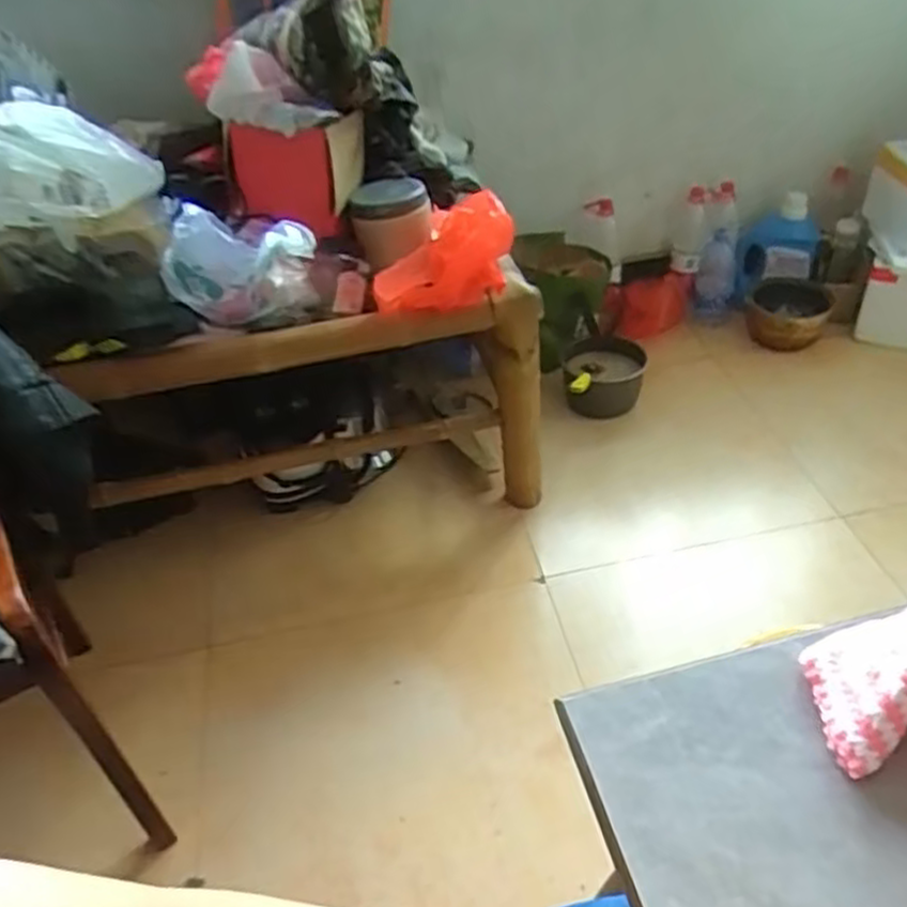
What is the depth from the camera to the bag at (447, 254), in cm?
121.9
